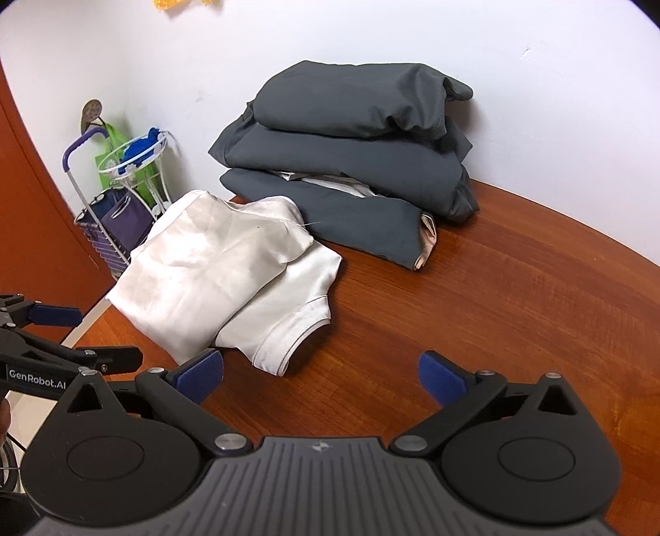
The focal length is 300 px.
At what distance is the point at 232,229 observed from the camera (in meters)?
0.377

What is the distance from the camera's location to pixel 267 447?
5.3cm

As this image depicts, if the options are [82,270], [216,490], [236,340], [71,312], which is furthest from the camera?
[82,270]

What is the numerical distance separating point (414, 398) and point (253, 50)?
820 mm

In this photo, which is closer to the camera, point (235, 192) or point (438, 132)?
point (438, 132)

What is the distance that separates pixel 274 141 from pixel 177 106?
0.843 meters

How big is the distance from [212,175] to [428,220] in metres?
1.026

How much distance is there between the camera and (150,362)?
1.138ft

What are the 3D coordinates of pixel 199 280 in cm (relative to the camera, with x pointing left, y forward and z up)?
(13.9, 33.5, 0.2)

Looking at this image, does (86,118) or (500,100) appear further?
(86,118)

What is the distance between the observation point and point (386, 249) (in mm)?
373

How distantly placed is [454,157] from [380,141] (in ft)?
0.349

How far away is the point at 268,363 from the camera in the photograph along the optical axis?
0.288 meters

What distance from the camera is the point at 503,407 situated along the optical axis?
0.072 m

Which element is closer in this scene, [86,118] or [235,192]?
[235,192]

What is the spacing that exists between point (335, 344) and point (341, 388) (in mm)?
53

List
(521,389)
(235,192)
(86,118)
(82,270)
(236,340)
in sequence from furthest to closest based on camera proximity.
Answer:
(82,270) > (86,118) > (235,192) > (236,340) > (521,389)

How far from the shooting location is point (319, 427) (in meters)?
0.274

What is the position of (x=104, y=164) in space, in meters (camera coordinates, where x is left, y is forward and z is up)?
(1.052, 1.121, 0.589)

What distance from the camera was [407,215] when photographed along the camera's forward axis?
374 mm

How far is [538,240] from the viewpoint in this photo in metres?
0.379

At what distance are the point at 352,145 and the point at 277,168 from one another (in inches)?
5.50

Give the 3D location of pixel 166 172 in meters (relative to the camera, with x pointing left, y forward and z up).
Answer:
(0.843, 1.441, 0.624)
